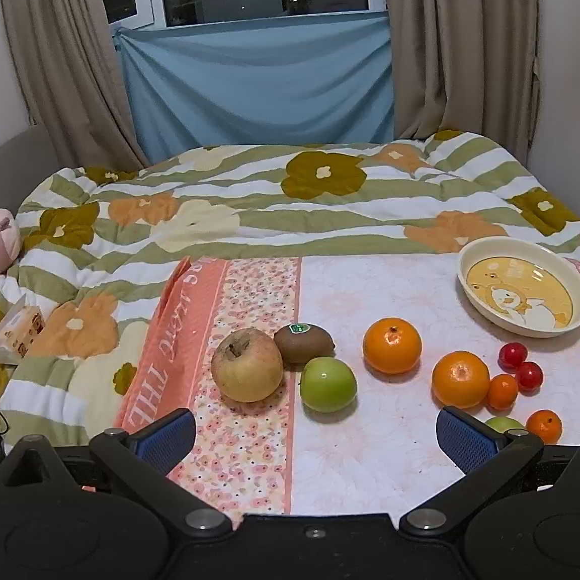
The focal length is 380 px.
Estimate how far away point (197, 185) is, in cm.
109.3
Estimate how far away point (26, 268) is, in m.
0.778
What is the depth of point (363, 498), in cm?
30.0
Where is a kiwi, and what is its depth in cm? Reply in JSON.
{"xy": [301, 342], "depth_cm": 38.8}
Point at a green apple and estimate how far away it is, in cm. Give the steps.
Pixel: (326, 379)
Opposite edges: (300, 384), (356, 384)
Apparent size = 356 - 300 = 56 px
Real size ≈ 5.3 cm
Depth = focal length · real size / apparent size = 380 · 5.3 / 56 = 36.0 cm
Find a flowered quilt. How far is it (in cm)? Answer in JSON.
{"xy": [105, 238], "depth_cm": 95.5}
